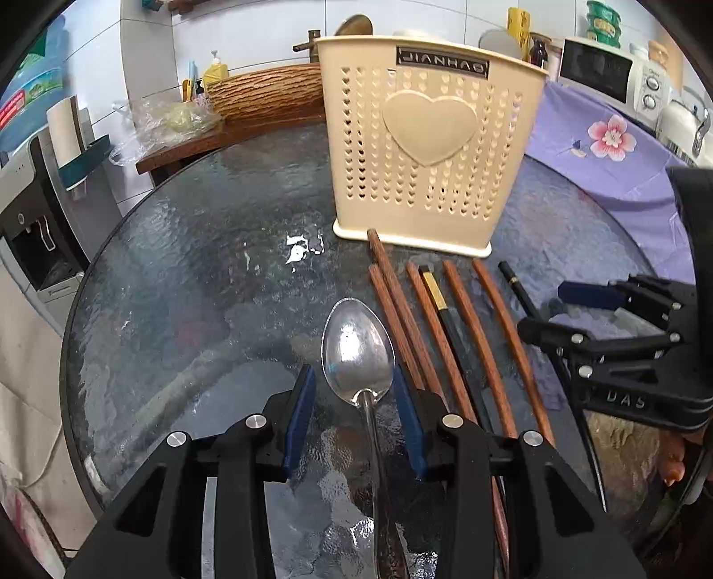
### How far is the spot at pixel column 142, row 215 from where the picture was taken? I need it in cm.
28.0 cm

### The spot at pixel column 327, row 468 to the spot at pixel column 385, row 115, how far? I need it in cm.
19.5 cm

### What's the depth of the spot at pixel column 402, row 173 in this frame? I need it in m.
0.171 m

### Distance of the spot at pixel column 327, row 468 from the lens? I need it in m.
0.112 m

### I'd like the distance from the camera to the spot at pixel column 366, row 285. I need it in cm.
18.8 cm

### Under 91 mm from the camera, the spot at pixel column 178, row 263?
no

